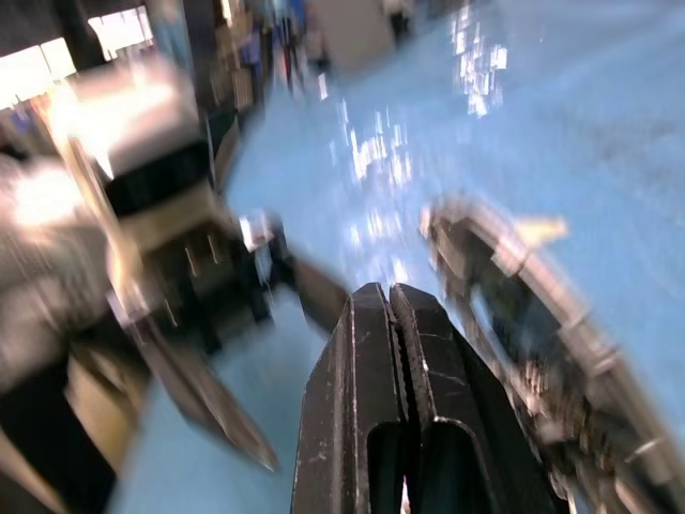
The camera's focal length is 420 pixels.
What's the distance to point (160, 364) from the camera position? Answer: 138 mm
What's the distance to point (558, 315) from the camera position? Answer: 81 mm
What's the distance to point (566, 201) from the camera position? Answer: 240 mm
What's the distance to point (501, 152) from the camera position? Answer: 309 mm
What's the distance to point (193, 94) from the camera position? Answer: 136 mm
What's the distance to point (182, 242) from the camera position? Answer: 167 mm
